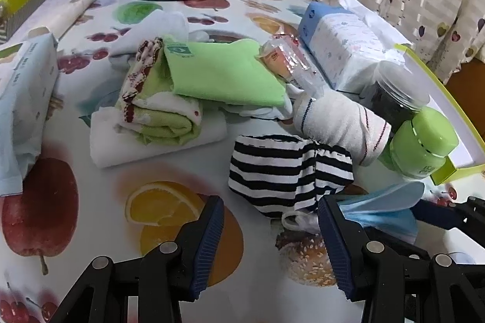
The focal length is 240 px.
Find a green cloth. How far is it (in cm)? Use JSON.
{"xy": [219, 72], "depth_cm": 15.8}
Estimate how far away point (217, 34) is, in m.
0.288
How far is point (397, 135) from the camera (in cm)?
21.7
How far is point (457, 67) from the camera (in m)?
0.782
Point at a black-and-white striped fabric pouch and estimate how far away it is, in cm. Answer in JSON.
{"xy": [282, 173], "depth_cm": 14.6}
